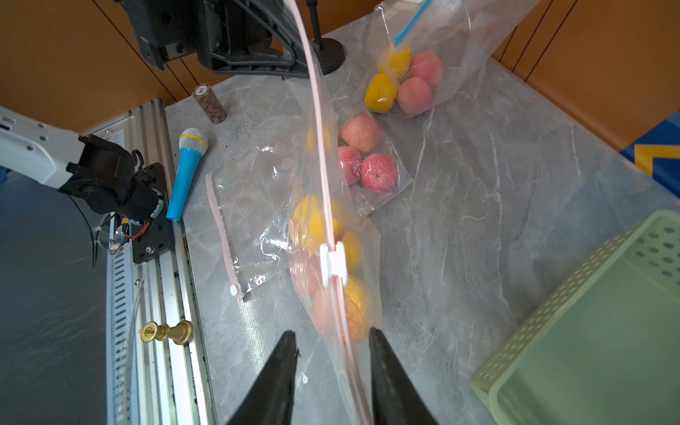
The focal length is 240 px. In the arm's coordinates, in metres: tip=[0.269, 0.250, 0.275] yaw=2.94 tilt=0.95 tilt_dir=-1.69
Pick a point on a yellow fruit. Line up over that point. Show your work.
Yellow fruit: at (381, 93)
Spot straight below the gripper: (355, 343)
Error right in the picture ~ 0.064 m
Error up in the picture ~ 0.385 m
Picture right, in the arm's axes = (cos(yaw), sin(yaw)) = (cos(2.94), sin(2.94)) = (-0.980, 0.200)
Picture up, in the arm's axes = (-sin(yaw), cos(yaw)) = (-0.200, -0.980)
Move = error right * picture right + error up * picture up = 0.064 * (-0.980, 0.200) + 0.385 * (-0.200, -0.980) = (-0.140, -0.365) m
Target = tip + move = (0.269, 0.250) + (-0.140, -0.365) = (0.129, -0.115) m
Length of the move = sqrt((-0.140)**2 + (-0.365)**2) = 0.391 m
Lined up to begin with (within 0.02 m)? 0.391 >= 0.02, so no
